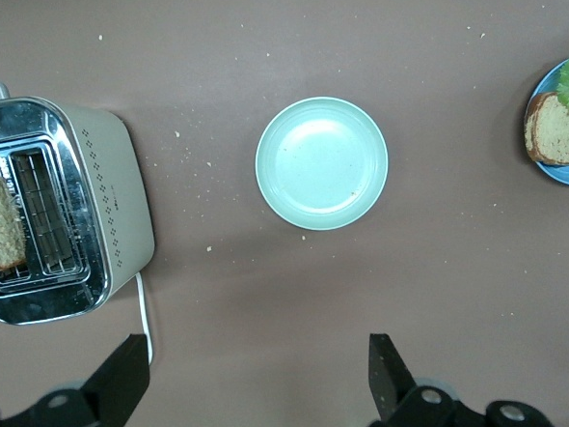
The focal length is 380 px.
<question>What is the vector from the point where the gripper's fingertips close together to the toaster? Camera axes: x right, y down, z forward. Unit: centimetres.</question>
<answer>-22.2, -10.5, 23.0</answer>
